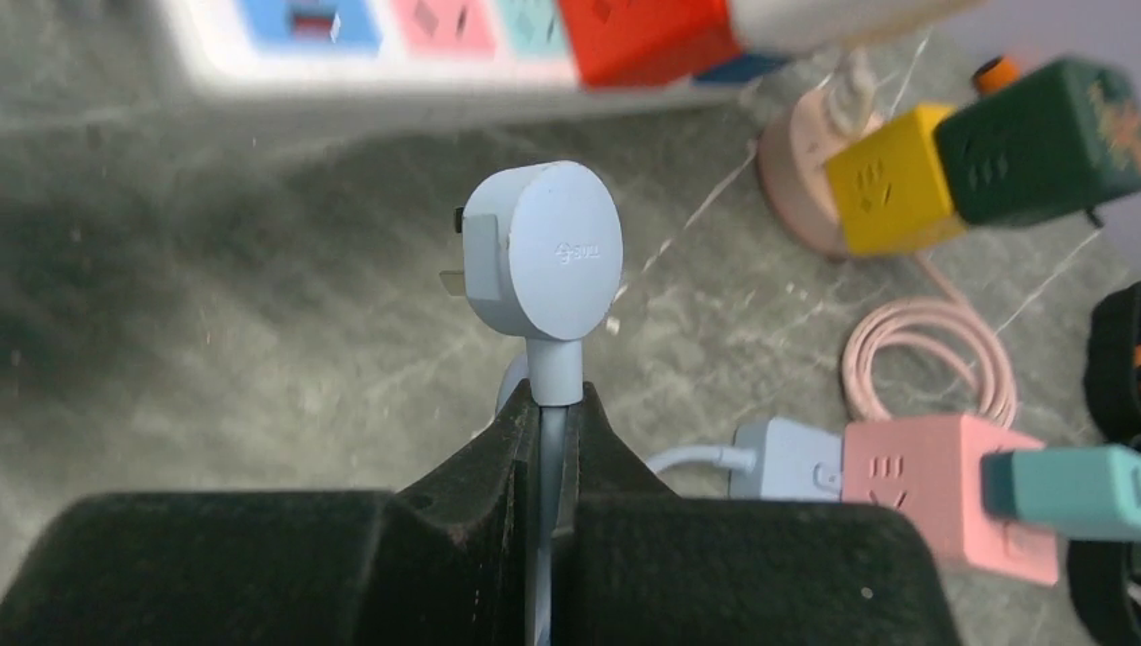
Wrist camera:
Suppose a depth-based mist overlay is applied to the picture. Which of the yellow cube near 896,214 or the round plug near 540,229 would be hidden more by the mist?
[A] the round plug
[B] the yellow cube
Answer:
[B]
Would the lens need a longer focus distance for the yellow cube near 896,214 than for the round plug?
[A] yes
[B] no
Answer:
[A]
If the frame were rotated by one half-turn, where would the round plug sit relative to the yellow cube near 896,214, right or left?
[A] right
[B] left
Answer:
[A]
